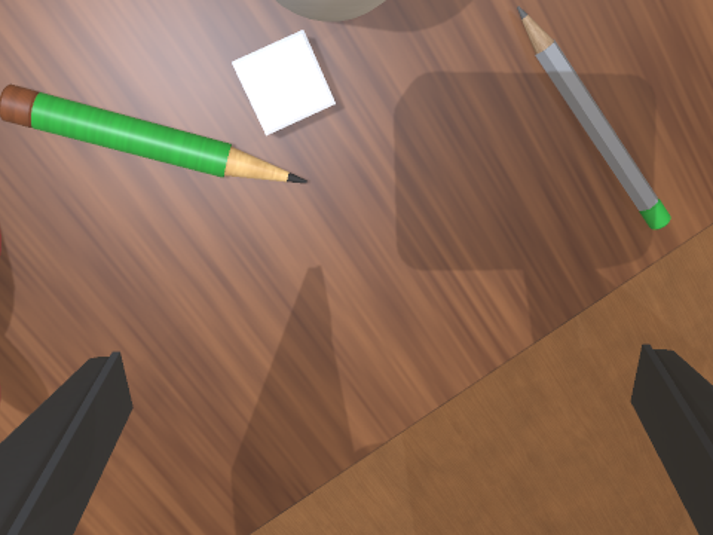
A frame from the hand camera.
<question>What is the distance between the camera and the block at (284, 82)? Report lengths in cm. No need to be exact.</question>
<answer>Roughly 25 centimetres.</answer>
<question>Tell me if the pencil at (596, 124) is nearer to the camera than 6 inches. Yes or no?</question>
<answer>No.</answer>
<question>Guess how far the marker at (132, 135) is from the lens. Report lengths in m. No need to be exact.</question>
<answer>Roughly 0.26 metres.</answer>
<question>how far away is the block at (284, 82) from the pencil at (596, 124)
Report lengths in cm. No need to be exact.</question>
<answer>Just about 13 centimetres.</answer>
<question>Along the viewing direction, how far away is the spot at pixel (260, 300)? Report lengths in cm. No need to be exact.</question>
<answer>That's 30 centimetres.</answer>
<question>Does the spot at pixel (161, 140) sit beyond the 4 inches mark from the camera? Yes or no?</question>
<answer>Yes.</answer>
